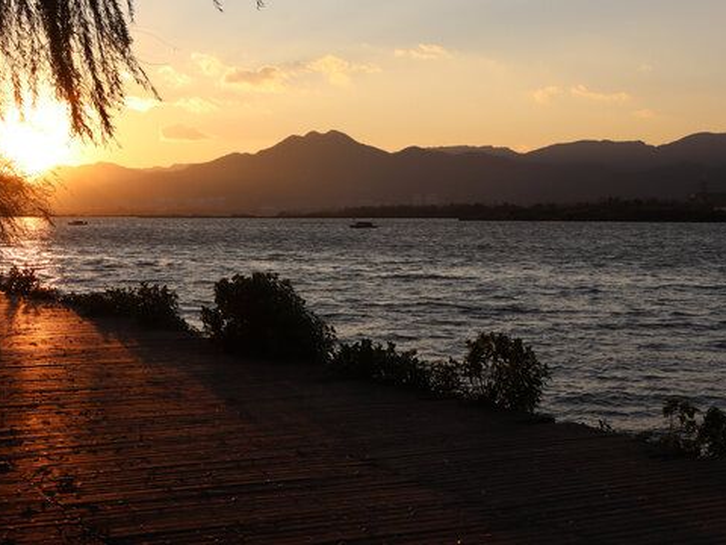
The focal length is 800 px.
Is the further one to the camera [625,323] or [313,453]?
[625,323]

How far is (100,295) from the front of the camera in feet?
51.9

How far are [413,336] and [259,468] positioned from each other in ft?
59.6

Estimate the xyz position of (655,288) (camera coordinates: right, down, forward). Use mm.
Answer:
(16834, 914, 46221)

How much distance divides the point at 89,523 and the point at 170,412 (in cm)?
289

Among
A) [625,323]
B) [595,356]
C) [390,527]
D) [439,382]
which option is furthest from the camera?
[625,323]

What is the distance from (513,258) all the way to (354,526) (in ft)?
236

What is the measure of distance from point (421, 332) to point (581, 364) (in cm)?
597

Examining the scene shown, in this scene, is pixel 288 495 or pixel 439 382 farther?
pixel 439 382

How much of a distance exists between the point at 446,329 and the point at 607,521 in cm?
2095

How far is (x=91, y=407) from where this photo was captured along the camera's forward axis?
7.70 m

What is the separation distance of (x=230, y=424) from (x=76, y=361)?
3923mm

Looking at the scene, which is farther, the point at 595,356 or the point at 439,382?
the point at 595,356

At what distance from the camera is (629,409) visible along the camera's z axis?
15591mm

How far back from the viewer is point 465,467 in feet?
19.9

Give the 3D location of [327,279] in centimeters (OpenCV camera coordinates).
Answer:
(-213, 41, 4756)

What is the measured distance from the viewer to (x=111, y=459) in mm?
6014

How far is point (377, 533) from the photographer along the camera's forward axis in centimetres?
464

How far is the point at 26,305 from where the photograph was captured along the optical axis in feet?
54.9

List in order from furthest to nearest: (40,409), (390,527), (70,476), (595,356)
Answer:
(595,356), (40,409), (70,476), (390,527)

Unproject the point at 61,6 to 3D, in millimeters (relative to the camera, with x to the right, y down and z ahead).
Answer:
(-2444, -2150, 6409)

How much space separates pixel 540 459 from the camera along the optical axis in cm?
635

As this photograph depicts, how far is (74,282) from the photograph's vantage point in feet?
142
